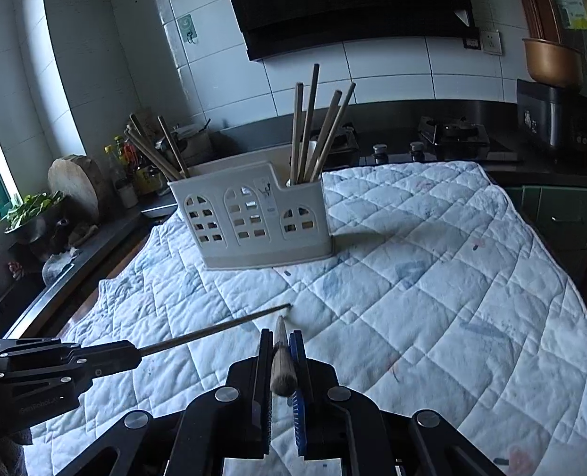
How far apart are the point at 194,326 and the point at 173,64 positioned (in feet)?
4.14

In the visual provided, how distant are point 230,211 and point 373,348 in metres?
0.23

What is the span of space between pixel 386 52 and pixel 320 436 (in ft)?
3.98

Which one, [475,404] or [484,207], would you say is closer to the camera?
[475,404]

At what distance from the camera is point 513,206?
38.8cm

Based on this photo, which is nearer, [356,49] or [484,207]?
[484,207]

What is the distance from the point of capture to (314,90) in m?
0.28

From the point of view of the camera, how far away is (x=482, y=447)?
0.441ft

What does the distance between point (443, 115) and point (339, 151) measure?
0.52 m

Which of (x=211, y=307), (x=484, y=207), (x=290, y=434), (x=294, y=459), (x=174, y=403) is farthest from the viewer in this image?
(x=484, y=207)

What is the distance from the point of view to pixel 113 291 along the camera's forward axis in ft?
1.37

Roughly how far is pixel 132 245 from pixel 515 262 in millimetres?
959

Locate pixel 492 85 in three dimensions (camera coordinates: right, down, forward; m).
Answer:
(0.818, -0.649, 0.862)

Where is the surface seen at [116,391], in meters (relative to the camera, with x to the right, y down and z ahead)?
(-0.195, 0.166, 0.244)

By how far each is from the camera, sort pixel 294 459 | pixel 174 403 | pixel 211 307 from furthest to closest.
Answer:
pixel 211 307 → pixel 174 403 → pixel 294 459

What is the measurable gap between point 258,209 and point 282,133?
0.91 m

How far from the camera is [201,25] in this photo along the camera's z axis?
0.96 metres

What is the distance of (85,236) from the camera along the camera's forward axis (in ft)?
2.59

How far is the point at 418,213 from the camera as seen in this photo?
430mm

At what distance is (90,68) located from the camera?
34.27 inches

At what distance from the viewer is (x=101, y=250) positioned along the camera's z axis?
0.70m

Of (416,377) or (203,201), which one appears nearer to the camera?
(416,377)

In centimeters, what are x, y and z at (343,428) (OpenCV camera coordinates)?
(1.4, 5.1, 6.6)
